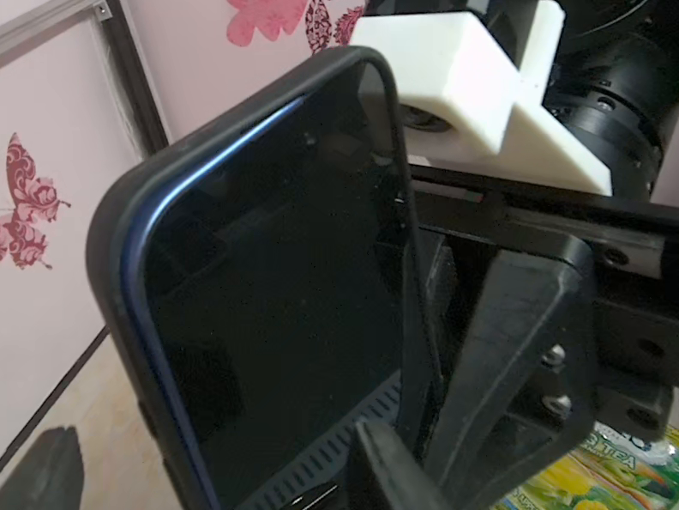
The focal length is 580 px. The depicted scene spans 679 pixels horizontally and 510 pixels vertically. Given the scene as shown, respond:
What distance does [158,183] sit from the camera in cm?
8.5

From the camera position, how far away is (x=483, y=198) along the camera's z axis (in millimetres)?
196

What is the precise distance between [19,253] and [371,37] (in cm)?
75.5

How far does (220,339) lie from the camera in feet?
0.33

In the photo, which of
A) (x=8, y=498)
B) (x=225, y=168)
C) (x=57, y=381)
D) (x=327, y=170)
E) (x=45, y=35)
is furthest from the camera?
(x=57, y=381)

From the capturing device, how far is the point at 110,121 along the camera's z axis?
0.89 m

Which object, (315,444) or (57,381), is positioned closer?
(315,444)

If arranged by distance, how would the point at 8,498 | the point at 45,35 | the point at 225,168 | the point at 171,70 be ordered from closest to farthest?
the point at 8,498, the point at 225,168, the point at 45,35, the point at 171,70

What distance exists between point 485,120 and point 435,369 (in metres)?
0.06

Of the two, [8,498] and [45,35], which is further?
[45,35]

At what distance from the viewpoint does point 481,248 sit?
0.614 ft

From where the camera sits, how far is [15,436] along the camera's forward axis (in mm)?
737

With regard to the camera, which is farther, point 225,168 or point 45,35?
point 45,35

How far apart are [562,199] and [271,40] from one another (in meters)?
0.68

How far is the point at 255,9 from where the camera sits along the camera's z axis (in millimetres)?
771

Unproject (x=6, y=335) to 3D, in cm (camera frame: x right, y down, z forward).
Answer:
(-44.3, 10.4, 72.4)

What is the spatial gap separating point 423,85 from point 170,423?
80 mm

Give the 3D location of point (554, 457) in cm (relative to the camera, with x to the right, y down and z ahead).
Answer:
(6.0, 5.3, 20.7)

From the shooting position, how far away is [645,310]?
0.19 meters

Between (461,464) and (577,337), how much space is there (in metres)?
0.05

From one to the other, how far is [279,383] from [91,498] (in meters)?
0.60

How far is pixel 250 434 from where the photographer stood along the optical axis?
113 millimetres

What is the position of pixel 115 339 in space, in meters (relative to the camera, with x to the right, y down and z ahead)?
(-0.035, 0.012, 0.089)
